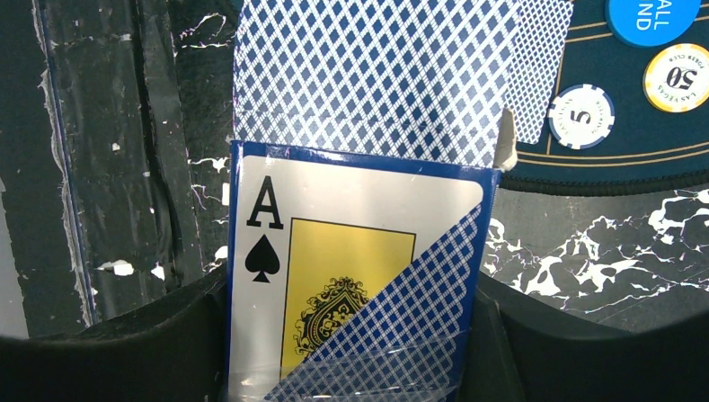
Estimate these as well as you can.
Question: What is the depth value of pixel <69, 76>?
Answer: About 27.7 cm

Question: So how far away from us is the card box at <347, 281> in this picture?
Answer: About 9.5 cm

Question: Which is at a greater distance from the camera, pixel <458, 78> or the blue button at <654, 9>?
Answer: The blue button at <654, 9>

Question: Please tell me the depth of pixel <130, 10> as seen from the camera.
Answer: About 27.0 cm

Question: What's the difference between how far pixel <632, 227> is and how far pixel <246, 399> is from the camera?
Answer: About 15.3 cm

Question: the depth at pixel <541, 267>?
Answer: About 26.3 cm

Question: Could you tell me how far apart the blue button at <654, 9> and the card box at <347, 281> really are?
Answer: About 26.0 cm

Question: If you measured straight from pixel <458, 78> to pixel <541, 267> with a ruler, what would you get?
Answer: About 21.6 cm

